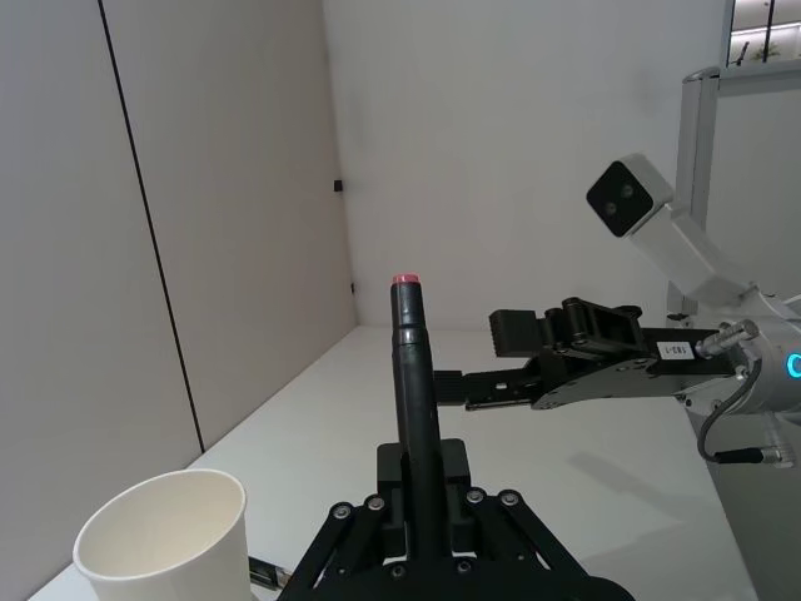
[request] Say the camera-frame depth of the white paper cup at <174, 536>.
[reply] about 12.3 in
